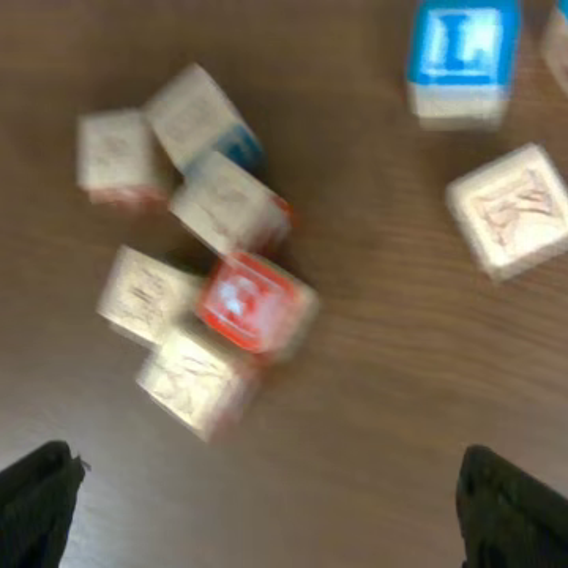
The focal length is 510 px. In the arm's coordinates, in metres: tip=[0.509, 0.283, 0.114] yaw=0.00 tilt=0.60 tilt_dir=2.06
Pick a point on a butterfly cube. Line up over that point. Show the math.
Butterfly cube: pixel (523, 223)
Going straight down, the gripper lands at: (355, 395)
Error right in the picture: about 0.059 m
Error up in the picture: about 0.061 m
Picture right, in the arm's axes = (cos(yaw), sin(yaw)) = (cos(0.00), sin(0.00)) = (1.000, 0.000)
Picture up, in the arm's axes = (-sin(yaw), cos(yaw)) = (0.000, 1.000)
Move = error right * picture right + error up * picture up = 0.059 * (1.000, 0.000) + 0.061 * (0.000, 1.000) = (0.059, 0.061) m
New position = tip + move = (0.509, 0.283) + (0.059, 0.061) = (0.568, 0.344) m
Distance to move = sqrt(0.059^2 + 0.061^2) = 0.085 m
Lined up to begin with (within 0.02 m)? 0.085 >= 0.02, so no
